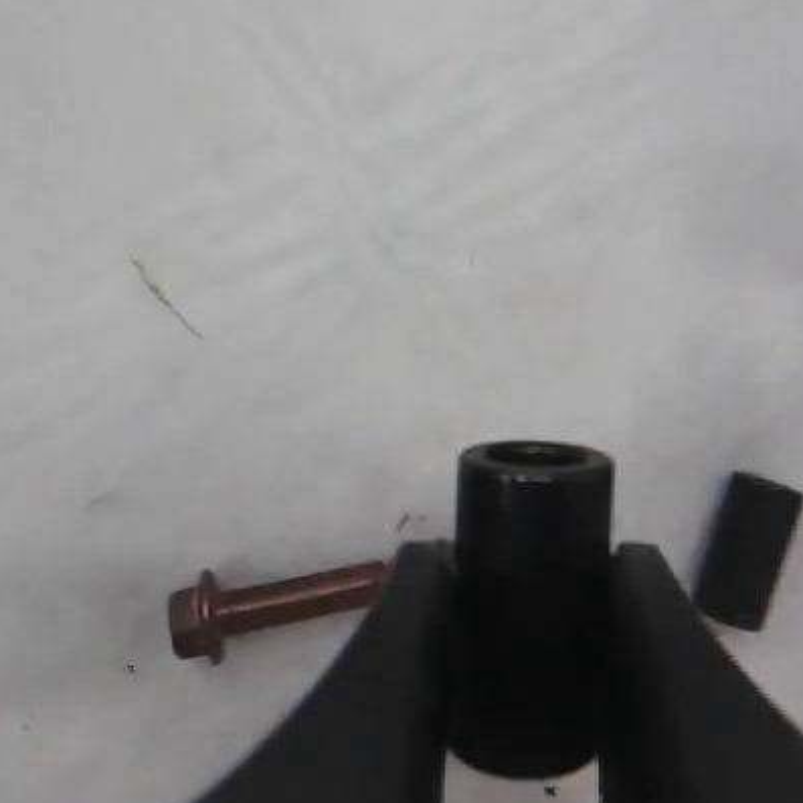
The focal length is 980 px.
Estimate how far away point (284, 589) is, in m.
0.235
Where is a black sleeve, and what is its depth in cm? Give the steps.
Pixel: (532, 601)
Opposite edges: (527, 780), (537, 442)
Span in pixels = sqrt((537 - 527)^2 + (780 - 442)^2) = 338 px
Actual span ≈ 3.6 cm
Distance from the camera = focal length * actual span / span in pixels = 980 * 3.6 / 338 = 10.4 cm
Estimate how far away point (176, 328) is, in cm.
23.1
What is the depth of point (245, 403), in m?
0.236
